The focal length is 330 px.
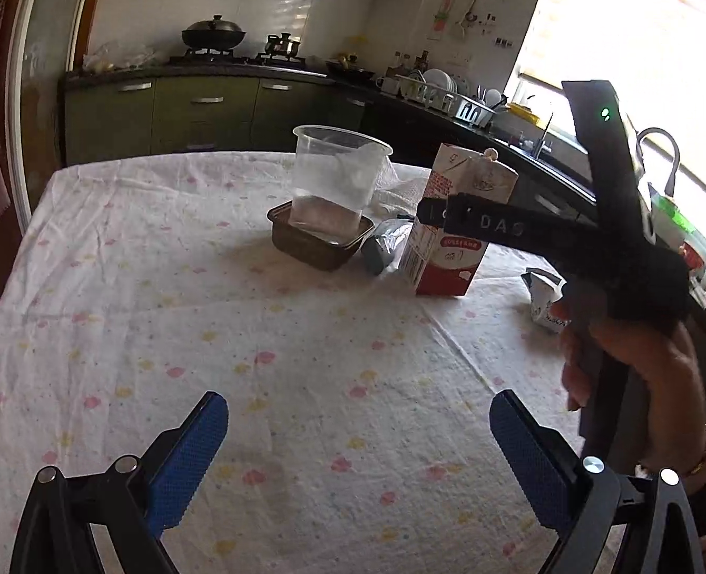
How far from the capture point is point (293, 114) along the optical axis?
139.4 cm

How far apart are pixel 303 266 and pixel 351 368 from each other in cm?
9.3

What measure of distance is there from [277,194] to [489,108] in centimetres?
143.2

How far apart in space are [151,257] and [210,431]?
16.2 centimetres

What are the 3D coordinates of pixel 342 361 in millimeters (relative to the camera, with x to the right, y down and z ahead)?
(-6, 42, 181)

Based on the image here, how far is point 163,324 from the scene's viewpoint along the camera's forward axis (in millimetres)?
162

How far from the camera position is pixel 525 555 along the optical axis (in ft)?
0.345

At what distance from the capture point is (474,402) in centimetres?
18.1

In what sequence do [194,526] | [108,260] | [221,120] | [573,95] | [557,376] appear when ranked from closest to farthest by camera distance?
[194,526]
[573,95]
[108,260]
[557,376]
[221,120]

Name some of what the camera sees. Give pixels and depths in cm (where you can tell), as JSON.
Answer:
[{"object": "clear plastic cup", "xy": [336, 182]}, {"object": "white snack packet", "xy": [541, 298], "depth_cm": 26.9}, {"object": "brown tray", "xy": [318, 240], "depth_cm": 22.6}, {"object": "crumpled grey wrapper", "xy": [383, 247], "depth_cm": 24.7}]

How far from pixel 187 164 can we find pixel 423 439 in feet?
1.078

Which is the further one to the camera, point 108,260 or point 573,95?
point 108,260

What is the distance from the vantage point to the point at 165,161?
0.942 feet

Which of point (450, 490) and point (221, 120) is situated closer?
point (450, 490)

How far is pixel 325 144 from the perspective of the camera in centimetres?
21.3

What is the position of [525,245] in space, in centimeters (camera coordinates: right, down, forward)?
(8.0, -2.0, 13.6)

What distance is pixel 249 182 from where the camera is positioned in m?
0.323

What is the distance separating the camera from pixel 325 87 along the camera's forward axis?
1.383 metres
